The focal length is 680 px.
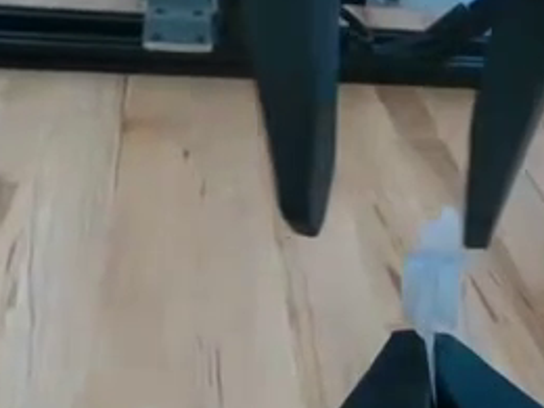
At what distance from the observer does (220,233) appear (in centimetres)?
37.7

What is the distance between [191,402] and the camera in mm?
281

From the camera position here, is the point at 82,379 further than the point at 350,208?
No

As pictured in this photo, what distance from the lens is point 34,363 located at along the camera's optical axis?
0.30 metres

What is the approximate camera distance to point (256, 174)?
1.400 feet

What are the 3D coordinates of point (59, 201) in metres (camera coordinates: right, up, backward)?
(-0.115, 0.000, -0.391)

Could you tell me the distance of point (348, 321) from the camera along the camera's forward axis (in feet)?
1.07

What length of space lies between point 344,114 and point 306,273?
183 millimetres

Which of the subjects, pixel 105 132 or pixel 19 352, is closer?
pixel 19 352

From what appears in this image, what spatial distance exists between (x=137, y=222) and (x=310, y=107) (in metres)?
0.29

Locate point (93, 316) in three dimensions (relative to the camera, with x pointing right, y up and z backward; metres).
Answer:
(-0.080, -0.052, -0.319)

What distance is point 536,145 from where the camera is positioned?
483 mm

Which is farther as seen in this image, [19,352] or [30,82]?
[30,82]

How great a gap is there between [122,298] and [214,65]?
0.814 feet

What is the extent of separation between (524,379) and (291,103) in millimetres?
247

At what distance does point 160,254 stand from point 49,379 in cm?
9.1

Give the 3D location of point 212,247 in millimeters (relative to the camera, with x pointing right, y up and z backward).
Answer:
(-30, -24, -366)

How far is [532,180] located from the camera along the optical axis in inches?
17.37

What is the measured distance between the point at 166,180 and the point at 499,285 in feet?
0.66

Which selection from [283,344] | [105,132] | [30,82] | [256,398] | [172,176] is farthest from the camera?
[30,82]

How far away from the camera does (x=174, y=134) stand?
1.502ft

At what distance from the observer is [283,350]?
1.011 ft

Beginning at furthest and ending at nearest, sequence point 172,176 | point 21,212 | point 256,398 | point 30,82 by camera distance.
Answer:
point 30,82 → point 172,176 → point 21,212 → point 256,398
